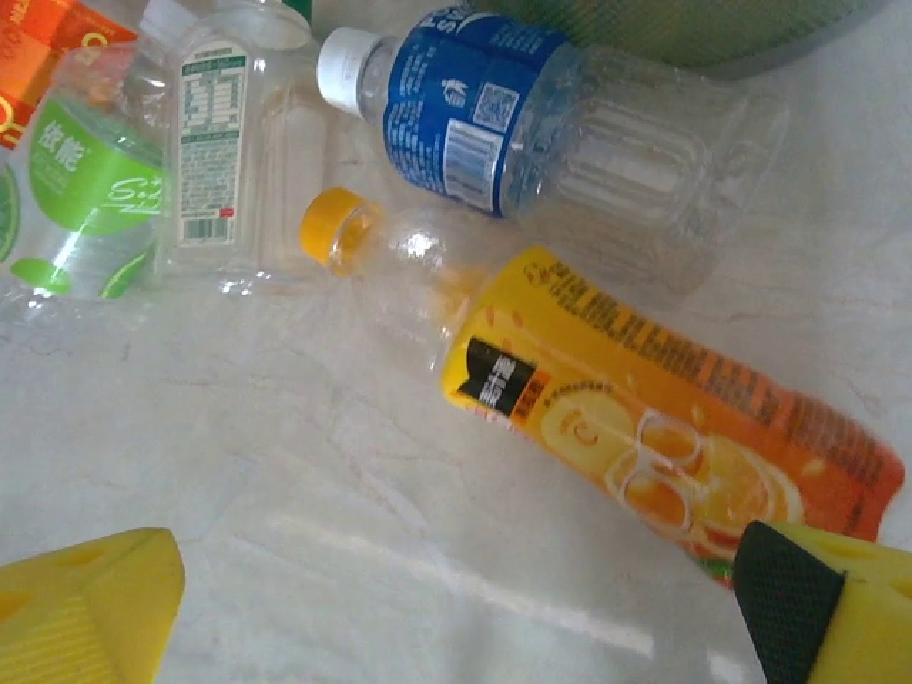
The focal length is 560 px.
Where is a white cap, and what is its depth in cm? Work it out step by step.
Pixel: (346, 50)
Endpoints: (336, 106), (355, 30)
Size in the image = √((355 - 336)² + (106 - 30)²) = 78 px
Physical size ≈ 2.8 cm
Distance from the camera = focal length × physical size / size in the image = 560 × 2.8 / 78 = 20.1 cm
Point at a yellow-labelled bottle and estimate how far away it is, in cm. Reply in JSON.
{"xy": [679, 431], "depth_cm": 15.2}
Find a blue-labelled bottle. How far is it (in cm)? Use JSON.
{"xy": [629, 160], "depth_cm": 16.9}
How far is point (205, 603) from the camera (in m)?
0.270
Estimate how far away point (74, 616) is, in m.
0.069
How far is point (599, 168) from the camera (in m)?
0.173
